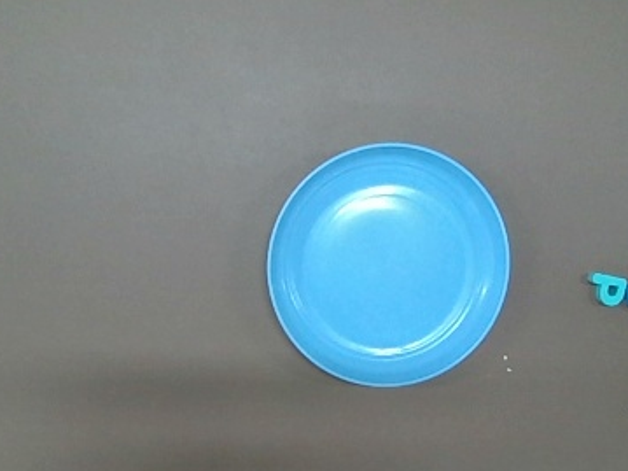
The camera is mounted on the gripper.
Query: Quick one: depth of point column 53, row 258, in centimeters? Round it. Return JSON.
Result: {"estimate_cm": 55}
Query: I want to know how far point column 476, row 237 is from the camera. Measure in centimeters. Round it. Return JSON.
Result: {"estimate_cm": 57}
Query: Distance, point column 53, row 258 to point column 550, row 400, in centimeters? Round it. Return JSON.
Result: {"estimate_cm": 44}
